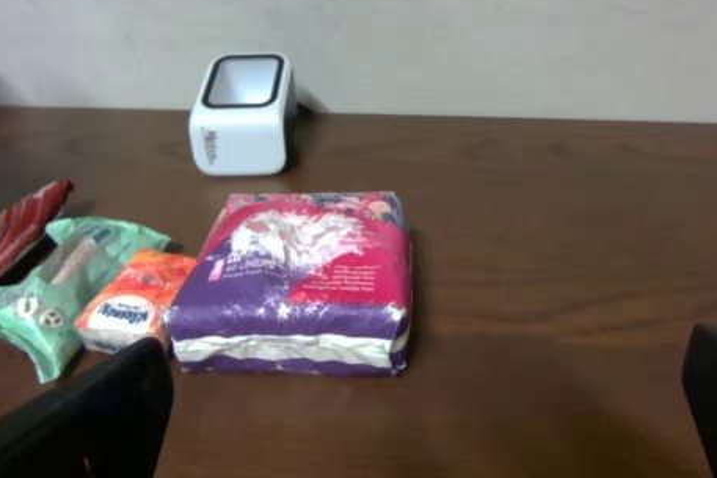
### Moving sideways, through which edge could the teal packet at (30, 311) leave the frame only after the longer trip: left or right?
right

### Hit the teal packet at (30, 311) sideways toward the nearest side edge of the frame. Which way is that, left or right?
left

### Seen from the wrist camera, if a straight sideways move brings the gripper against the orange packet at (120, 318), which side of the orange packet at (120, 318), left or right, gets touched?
right

